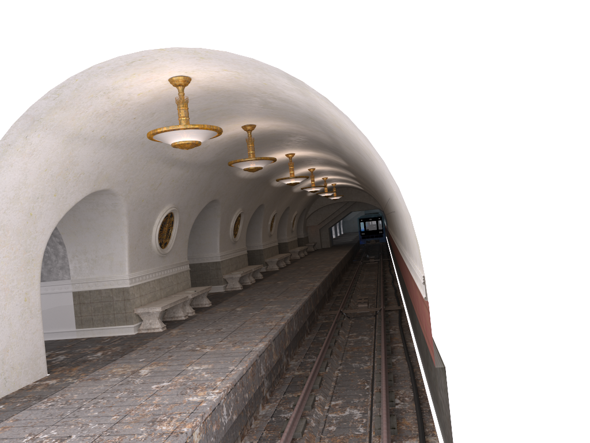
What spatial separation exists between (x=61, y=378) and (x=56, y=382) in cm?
20

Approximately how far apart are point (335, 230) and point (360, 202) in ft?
75.3

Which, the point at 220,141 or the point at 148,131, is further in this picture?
the point at 220,141

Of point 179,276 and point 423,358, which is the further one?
point 179,276

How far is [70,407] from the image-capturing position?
610 centimetres

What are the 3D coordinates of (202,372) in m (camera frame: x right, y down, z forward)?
(-1.27, 2.08, 7.03)

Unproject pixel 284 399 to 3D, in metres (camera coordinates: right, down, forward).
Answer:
(-0.18, 3.01, 8.64)

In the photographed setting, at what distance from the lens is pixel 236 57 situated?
5748 mm

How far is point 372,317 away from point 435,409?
26.5ft

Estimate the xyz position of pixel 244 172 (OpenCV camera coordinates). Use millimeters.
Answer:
(-1525, -1456, 15277)

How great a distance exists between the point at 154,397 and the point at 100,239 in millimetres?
5167

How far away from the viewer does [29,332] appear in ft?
24.5

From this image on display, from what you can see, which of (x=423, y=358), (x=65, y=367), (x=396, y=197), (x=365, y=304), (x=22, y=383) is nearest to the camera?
(x=396, y=197)

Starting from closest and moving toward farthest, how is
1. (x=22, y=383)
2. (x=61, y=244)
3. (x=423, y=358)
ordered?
(x=22, y=383) < (x=423, y=358) < (x=61, y=244)

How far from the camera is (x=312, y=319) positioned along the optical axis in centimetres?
1459

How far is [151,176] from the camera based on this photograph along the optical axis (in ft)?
33.6

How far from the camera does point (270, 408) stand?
829cm

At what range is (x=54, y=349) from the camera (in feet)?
31.8

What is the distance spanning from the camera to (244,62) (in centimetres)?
584

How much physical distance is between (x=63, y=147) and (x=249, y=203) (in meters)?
11.8

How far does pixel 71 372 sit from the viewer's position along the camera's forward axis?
777cm

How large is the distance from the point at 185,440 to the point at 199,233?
11.8m

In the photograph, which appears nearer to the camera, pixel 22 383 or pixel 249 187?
pixel 22 383
